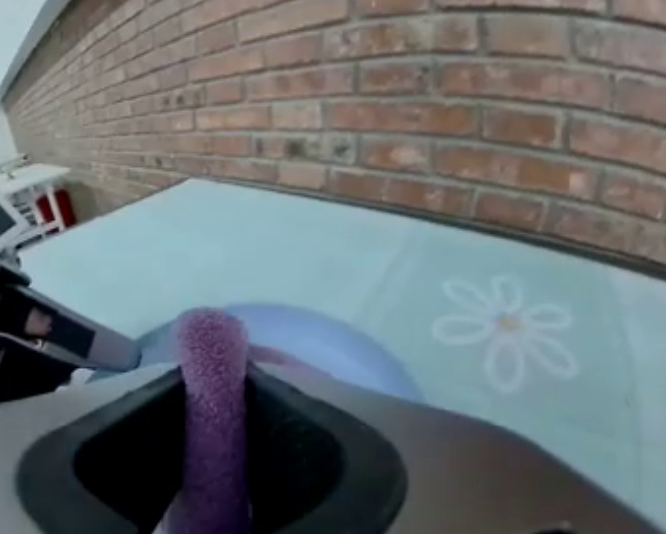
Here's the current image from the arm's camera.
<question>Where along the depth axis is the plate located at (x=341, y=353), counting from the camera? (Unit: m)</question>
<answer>I'd estimate 0.248 meters.</answer>
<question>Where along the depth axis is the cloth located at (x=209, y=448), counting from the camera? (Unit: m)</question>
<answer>I'd estimate 0.079 meters.</answer>
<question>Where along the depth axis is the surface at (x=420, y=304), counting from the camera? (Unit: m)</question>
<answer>I'd estimate 0.322 meters.</answer>
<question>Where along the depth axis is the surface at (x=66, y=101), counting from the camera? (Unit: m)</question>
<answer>I'd estimate 0.861 meters.</answer>
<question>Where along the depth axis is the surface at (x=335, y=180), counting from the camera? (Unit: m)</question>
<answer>I'd estimate 0.533 meters.</answer>
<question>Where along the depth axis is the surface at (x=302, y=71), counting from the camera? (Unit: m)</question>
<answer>I'd estimate 0.449 meters.</answer>
